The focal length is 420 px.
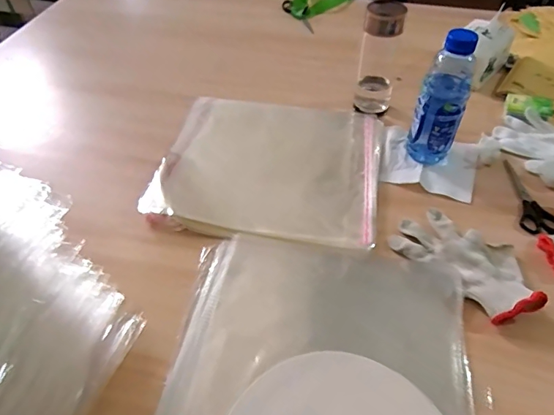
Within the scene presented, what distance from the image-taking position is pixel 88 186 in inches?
27.05

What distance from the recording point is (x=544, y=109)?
0.733 m

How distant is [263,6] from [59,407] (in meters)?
0.938

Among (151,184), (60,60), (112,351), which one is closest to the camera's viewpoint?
(112,351)

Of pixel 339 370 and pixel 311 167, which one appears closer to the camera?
pixel 339 370

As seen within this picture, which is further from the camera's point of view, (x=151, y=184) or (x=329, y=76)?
(x=329, y=76)

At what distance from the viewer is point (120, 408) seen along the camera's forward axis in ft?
1.466

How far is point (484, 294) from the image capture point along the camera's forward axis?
0.512 m

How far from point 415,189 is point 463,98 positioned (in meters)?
0.148

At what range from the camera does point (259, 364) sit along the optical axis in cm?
46.0

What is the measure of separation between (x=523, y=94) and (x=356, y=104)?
302 mm

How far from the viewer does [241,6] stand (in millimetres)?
1019

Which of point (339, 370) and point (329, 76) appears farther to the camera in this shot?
point (329, 76)

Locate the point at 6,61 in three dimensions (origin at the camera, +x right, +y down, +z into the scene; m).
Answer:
(-0.627, -0.340, 0.980)

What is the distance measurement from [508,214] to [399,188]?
0.159 m

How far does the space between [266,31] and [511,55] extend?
526mm

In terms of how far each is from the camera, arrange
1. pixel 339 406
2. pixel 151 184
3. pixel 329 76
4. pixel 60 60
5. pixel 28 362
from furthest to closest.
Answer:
pixel 60 60
pixel 329 76
pixel 151 184
pixel 339 406
pixel 28 362

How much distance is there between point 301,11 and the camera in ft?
3.398

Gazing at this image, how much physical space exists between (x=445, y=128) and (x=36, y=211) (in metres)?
0.549

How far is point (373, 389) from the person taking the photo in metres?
0.431

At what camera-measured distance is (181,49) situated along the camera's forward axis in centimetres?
86.0

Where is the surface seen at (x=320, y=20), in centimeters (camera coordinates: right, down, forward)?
(10.7, -45.8, 103.2)

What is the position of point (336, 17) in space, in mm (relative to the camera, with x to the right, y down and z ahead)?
(147, -472, 1048)
